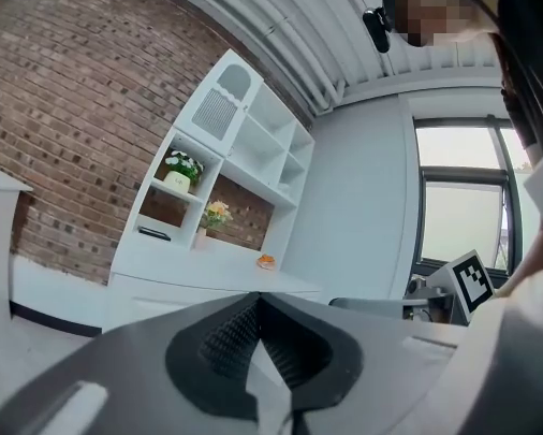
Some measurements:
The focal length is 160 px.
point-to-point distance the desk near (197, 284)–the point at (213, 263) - 278 mm.
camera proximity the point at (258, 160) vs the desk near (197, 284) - The desk near (197, 284).
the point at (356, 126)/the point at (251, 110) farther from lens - The point at (356, 126).
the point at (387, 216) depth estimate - 1106 mm.
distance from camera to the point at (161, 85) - 718 mm.
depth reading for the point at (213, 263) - 668 mm.
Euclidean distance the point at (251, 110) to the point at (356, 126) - 1169 mm.
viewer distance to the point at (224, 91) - 721 mm.
